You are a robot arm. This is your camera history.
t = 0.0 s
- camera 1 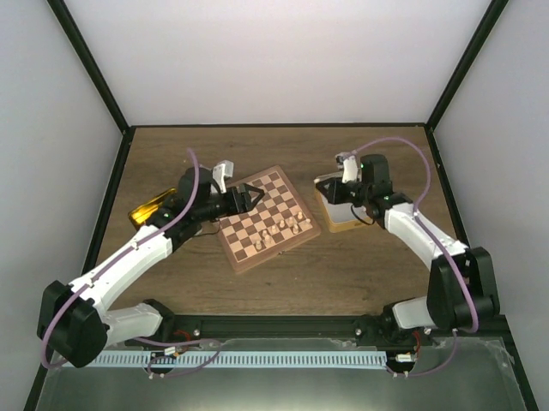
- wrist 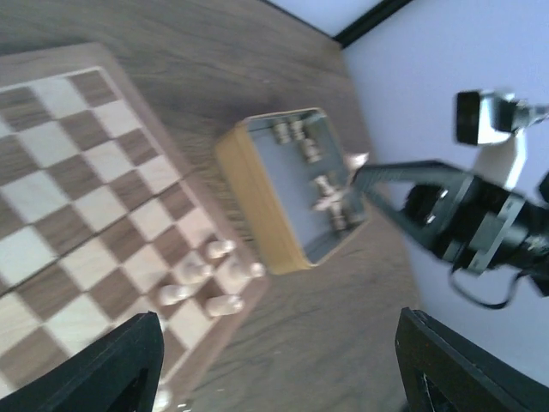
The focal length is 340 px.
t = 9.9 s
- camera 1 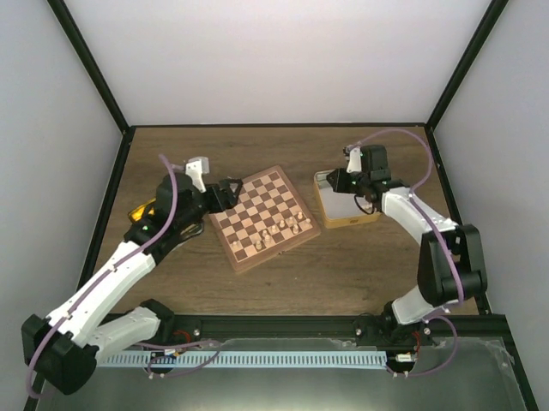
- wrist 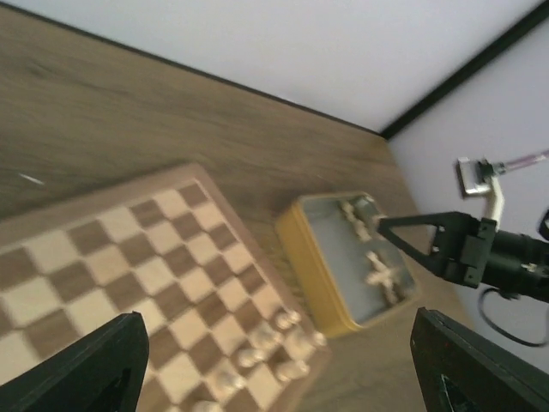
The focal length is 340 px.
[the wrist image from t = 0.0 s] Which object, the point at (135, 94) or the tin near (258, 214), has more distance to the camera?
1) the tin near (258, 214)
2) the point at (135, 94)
1)
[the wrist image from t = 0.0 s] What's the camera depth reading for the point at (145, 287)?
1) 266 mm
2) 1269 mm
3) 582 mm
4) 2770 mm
1)
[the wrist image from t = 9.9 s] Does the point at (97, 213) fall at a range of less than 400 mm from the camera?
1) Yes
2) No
1)
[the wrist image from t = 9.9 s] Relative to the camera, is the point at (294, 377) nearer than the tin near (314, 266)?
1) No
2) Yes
2)
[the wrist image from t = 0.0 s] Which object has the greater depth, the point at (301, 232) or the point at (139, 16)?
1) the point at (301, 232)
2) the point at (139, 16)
1)
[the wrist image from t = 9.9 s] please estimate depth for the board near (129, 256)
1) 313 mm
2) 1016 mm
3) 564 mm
1)
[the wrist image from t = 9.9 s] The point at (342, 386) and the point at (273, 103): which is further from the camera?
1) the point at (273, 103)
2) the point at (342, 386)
1)
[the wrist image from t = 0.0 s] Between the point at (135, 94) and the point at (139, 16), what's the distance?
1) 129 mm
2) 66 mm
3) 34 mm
1)
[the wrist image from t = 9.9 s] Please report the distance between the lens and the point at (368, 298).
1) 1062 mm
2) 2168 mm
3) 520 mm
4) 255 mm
3)
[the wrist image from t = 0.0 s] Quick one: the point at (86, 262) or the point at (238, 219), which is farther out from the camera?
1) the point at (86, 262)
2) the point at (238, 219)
2)
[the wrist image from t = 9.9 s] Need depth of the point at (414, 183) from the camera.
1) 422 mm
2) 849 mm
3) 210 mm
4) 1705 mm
2)
